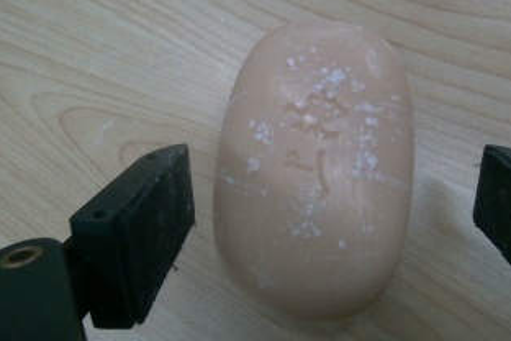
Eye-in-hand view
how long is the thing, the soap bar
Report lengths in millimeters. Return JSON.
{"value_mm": 85}
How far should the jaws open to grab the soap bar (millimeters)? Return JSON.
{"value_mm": 55}
